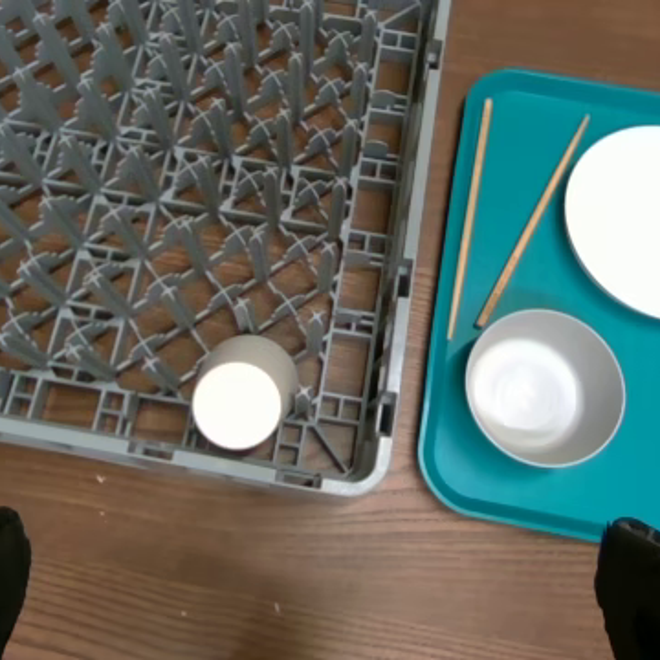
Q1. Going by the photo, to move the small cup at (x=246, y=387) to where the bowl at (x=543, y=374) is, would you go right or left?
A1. right

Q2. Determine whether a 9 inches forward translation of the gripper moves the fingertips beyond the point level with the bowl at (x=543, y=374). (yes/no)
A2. no

